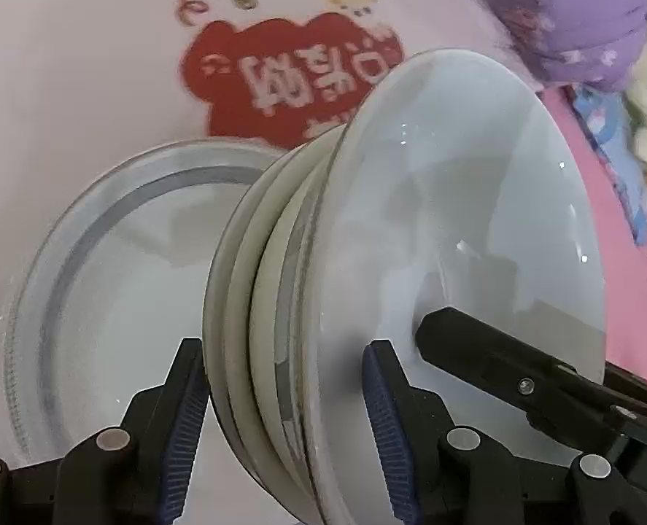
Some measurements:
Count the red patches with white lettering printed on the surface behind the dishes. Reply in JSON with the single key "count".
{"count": 1}

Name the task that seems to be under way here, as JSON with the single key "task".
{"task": "handling a stack of dishes with a gripper"}

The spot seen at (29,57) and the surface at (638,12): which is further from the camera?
The surface at (638,12)

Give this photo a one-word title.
Dishes

